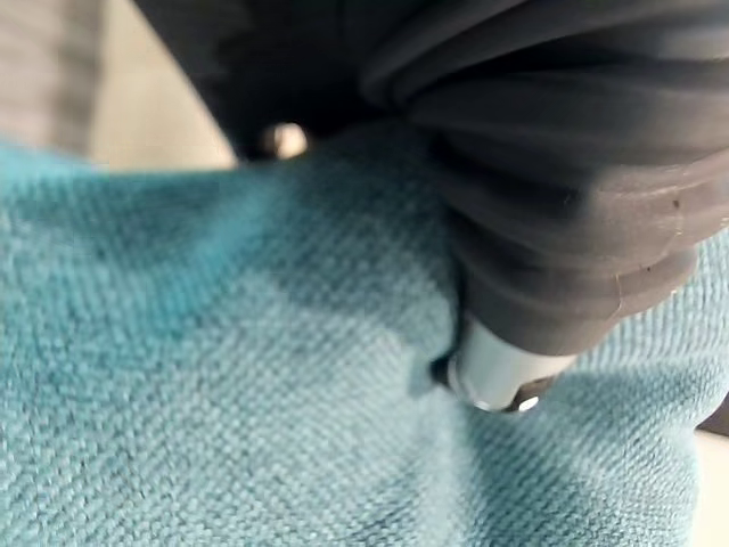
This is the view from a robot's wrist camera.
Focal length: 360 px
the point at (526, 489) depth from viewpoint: 95 millimeters.
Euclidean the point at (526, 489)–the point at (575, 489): 12 millimeters.
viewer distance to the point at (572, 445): 97 millimeters.
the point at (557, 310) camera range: 63 millimeters.
